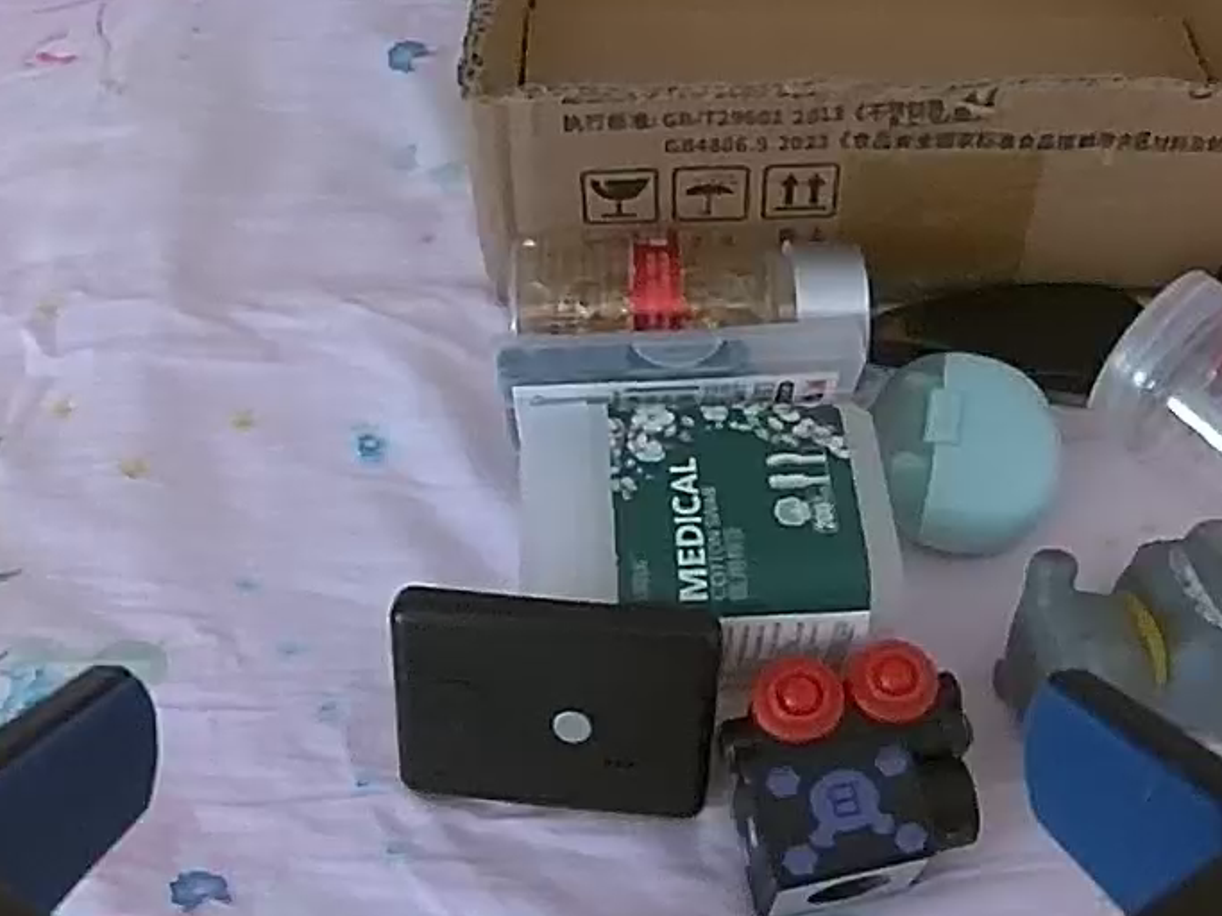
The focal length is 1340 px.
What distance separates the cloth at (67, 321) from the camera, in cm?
38.2 centimeters
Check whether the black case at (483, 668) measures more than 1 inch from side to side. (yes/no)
yes
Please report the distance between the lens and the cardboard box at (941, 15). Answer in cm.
46.0 centimeters
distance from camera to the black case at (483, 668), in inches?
10.5 inches
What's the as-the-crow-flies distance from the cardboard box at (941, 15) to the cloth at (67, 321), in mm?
317 millimeters
